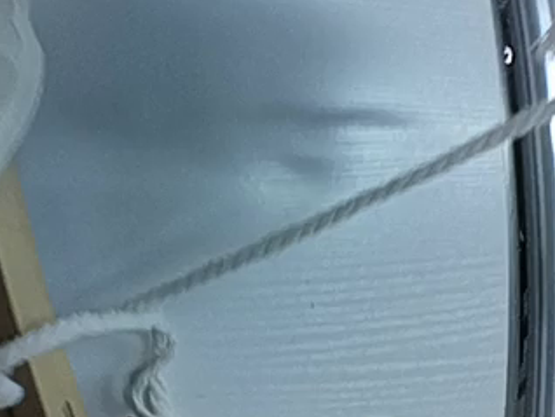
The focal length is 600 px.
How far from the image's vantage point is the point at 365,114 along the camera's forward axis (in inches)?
10.93

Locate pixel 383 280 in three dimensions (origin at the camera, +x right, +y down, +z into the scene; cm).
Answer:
(4.9, 3.4, 27.6)

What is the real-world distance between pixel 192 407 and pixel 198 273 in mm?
61

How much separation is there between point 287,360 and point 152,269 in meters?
0.073

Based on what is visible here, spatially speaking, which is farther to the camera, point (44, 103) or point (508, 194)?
point (508, 194)

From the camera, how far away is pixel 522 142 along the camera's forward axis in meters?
0.293

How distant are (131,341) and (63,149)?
0.294ft

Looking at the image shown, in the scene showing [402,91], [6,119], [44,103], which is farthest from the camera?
[402,91]

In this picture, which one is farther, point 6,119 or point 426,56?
point 426,56

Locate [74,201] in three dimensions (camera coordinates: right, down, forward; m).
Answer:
(-0.089, -0.002, 0.250)

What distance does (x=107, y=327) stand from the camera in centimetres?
25.0

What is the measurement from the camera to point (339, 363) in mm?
270

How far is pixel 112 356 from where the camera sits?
0.251 m

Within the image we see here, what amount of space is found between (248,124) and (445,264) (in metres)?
0.117

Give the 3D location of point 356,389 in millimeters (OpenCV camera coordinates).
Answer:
(37, 86, 271)

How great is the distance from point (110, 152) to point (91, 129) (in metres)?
0.013

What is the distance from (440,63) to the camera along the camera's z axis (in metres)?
0.287

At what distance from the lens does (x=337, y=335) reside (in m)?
0.271

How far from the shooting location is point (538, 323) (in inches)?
11.33

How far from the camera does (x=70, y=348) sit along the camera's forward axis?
0.247m

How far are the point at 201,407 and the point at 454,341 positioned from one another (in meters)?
0.125

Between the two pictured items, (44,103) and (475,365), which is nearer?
(44,103)

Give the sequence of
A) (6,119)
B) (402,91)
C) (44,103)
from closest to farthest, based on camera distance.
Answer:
(6,119), (44,103), (402,91)
